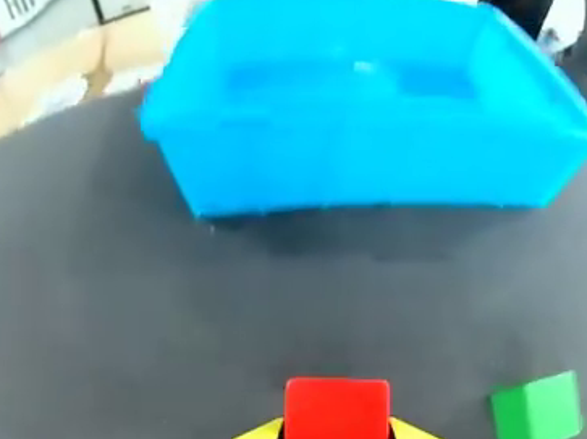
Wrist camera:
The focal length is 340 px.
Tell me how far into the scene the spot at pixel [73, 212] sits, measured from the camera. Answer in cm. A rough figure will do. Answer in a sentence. From where the picture was taken, the spot at pixel [73, 212] is about 19 centimeters away.
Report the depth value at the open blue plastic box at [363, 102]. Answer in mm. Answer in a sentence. From the lens, the open blue plastic box at [363, 102] is about 126 millimeters away.
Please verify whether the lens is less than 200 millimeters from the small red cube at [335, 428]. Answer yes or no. yes
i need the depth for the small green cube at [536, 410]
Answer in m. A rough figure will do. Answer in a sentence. The small green cube at [536, 410] is at a depth of 0.09 meters.
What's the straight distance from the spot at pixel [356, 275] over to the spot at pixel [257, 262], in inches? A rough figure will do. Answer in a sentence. The distance from the spot at pixel [356, 275] to the spot at pixel [257, 262] is 2 inches.
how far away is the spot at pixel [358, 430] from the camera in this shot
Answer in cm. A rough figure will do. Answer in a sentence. The z-distance from the camera to the spot at pixel [358, 430] is 9 centimeters.
